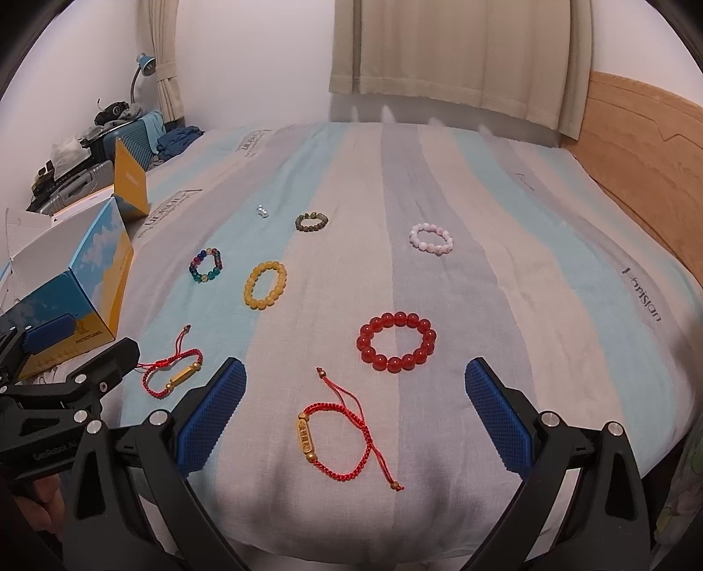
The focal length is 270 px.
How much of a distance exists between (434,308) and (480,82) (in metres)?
1.121

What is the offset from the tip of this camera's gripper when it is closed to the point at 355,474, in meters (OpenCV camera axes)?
(-0.004, 0.104, 0.039)

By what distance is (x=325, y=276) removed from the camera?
331mm

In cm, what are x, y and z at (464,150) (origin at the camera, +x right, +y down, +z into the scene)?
(38.6, -49.9, 85.3)

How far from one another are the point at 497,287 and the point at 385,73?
3.370ft

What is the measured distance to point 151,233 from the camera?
41.6 cm

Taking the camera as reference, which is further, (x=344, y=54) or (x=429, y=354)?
(x=344, y=54)

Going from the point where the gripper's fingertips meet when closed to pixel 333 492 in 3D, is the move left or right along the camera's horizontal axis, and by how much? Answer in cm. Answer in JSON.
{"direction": "left", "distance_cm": 2.0}

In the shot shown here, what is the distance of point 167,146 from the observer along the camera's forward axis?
0.923 metres

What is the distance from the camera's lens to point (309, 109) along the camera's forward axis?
3.480 ft

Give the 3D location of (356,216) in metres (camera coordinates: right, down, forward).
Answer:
(-0.003, -0.119, 0.455)

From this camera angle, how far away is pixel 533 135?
3.370 ft

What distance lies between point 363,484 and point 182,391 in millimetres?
184

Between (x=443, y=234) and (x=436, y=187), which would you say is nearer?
(x=443, y=234)

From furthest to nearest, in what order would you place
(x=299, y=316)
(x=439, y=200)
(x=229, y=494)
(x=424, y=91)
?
(x=424, y=91), (x=439, y=200), (x=299, y=316), (x=229, y=494)

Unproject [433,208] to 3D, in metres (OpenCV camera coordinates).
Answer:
(0.145, -0.151, 0.497)

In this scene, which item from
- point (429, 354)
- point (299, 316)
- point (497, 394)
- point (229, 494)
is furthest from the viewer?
point (299, 316)

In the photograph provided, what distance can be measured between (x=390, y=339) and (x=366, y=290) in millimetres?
73

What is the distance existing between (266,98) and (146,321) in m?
1.211

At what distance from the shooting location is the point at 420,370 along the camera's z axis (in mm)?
239

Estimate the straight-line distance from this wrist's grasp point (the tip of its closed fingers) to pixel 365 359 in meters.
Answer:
0.121

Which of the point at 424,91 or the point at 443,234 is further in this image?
the point at 424,91

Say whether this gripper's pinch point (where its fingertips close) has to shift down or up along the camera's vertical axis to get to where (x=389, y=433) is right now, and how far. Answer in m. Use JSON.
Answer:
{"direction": "down", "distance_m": 0.082}

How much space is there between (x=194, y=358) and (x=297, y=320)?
119 mm

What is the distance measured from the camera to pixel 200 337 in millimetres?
255

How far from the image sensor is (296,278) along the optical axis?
326 millimetres

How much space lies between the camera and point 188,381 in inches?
8.44
